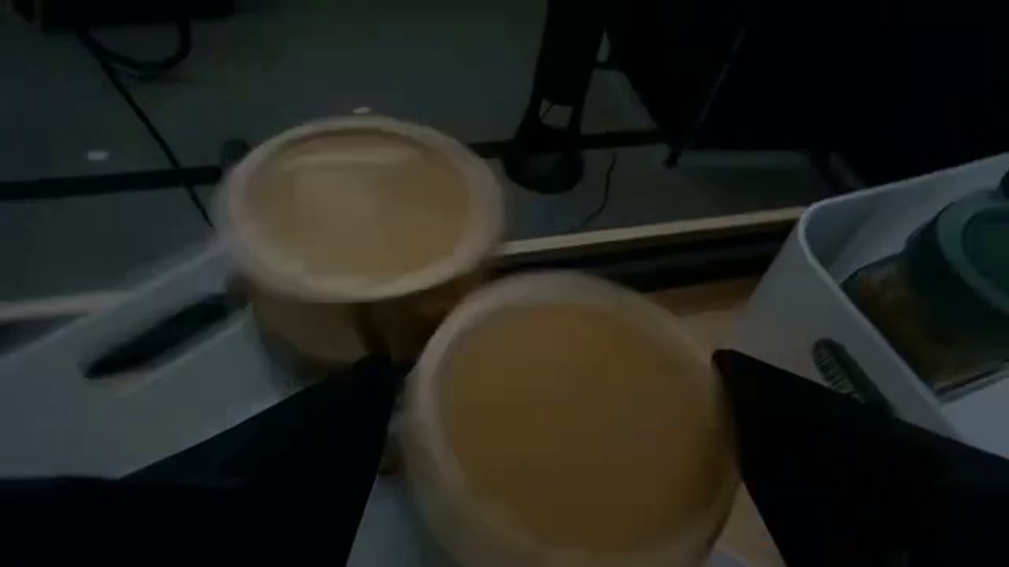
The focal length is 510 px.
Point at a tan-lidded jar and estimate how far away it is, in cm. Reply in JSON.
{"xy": [363, 218], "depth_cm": 10.7}
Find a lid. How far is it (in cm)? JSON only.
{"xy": [957, 259], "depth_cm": 13.1}
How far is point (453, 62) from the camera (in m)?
1.77
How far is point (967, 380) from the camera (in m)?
0.15
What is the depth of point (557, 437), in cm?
8.5
